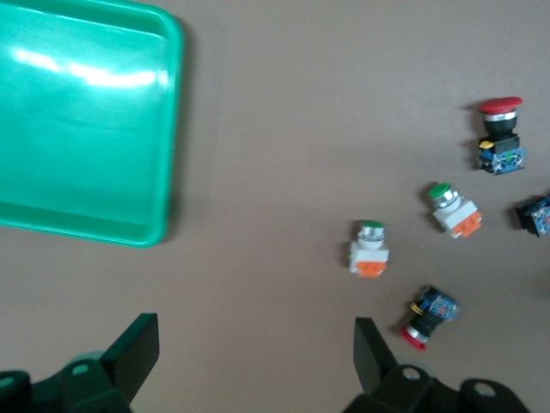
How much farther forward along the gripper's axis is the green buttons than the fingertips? approx. 22.3 cm
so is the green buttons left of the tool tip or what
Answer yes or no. no
